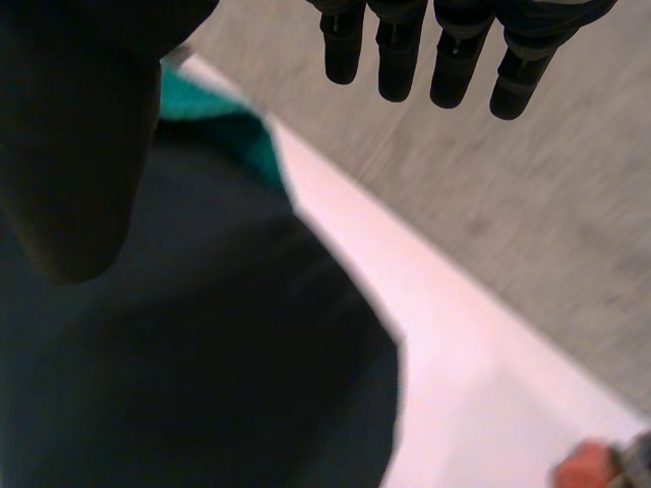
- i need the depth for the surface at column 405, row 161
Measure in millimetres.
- 662 mm
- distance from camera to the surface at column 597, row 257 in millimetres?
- 550 mm
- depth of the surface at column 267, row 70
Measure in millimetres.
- 765 mm
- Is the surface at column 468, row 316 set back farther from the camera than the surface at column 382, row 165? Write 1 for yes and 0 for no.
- 0
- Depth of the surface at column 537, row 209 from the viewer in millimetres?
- 576 mm
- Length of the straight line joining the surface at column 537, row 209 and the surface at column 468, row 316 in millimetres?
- 196 mm
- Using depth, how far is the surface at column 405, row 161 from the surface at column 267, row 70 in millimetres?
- 328 mm
